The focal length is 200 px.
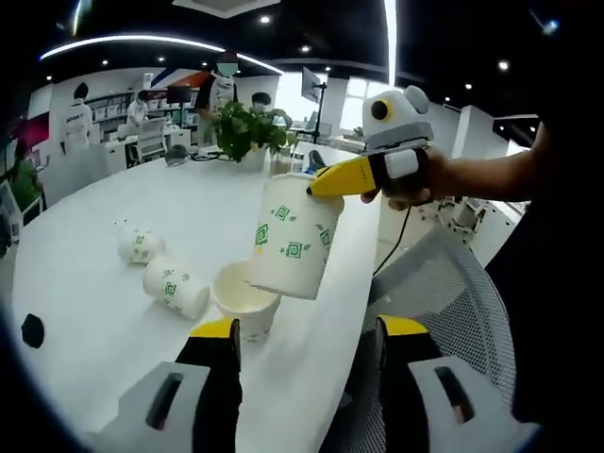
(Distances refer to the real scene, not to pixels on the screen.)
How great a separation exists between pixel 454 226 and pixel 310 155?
3.077 metres

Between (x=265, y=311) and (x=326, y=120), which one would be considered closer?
(x=265, y=311)

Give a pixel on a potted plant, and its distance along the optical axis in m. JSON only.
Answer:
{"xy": [247, 132], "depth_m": 0.675}

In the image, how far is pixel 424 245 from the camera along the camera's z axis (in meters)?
0.297

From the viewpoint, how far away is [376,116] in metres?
0.193

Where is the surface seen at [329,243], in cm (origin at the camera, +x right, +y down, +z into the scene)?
(1.7, 1.3, 15.0)

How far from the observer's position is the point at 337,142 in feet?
10.998

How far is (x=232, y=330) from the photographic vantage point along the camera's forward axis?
0.292ft

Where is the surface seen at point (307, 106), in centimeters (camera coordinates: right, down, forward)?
(1.2, -337.4, 492.9)

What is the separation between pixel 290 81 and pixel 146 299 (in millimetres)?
6370

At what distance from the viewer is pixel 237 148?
724mm

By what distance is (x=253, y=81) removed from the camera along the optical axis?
5045 millimetres

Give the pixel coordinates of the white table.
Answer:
[94,236]

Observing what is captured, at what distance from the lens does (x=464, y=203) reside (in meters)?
2.265

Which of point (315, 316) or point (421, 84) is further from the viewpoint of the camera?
point (421, 84)

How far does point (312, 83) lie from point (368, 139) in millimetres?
2202

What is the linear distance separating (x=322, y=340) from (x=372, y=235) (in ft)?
1.104

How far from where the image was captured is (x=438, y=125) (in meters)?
4.045

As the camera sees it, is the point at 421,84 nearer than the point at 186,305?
No
